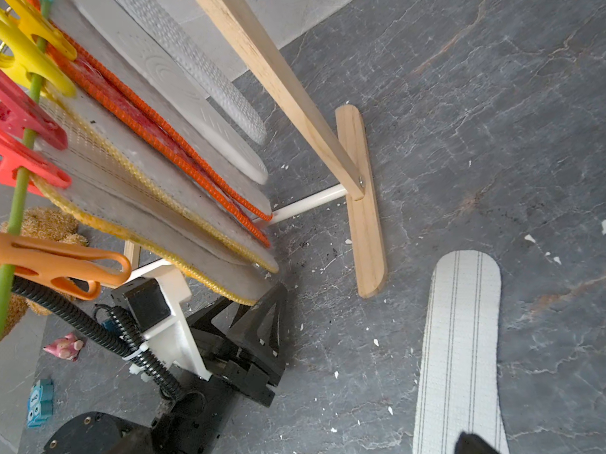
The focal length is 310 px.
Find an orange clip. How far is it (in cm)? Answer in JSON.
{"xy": [46, 261], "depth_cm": 14.1}
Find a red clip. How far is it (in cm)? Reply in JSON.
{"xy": [12, 158], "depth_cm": 14.7}
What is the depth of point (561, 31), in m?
0.289
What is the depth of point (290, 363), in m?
0.344
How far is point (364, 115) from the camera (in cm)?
38.0
